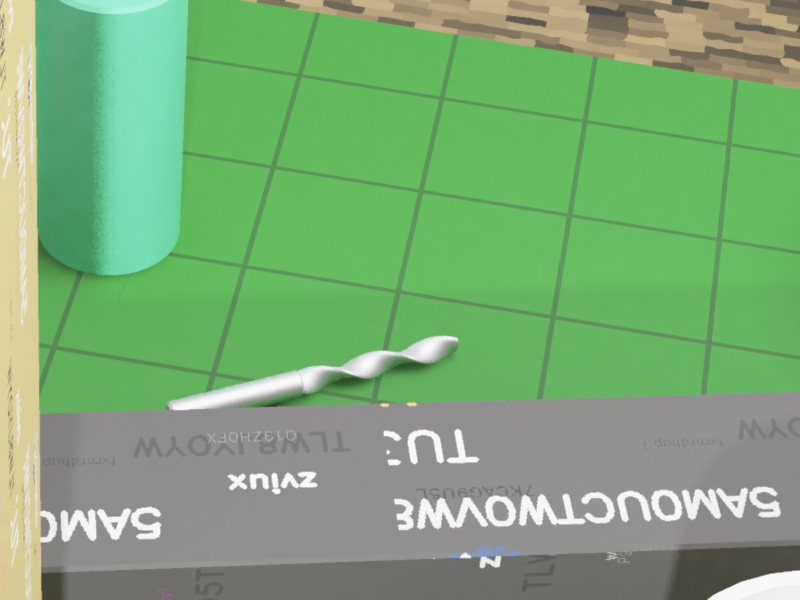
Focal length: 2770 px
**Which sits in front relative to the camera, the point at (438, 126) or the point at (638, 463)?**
the point at (638, 463)

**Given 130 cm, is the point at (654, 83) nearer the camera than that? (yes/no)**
yes

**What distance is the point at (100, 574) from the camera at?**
54.1 cm

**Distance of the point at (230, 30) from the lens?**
72.5 cm

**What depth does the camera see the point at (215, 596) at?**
54.9 cm

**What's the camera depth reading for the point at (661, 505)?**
56.4 cm

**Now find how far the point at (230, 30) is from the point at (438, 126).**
6.4 cm

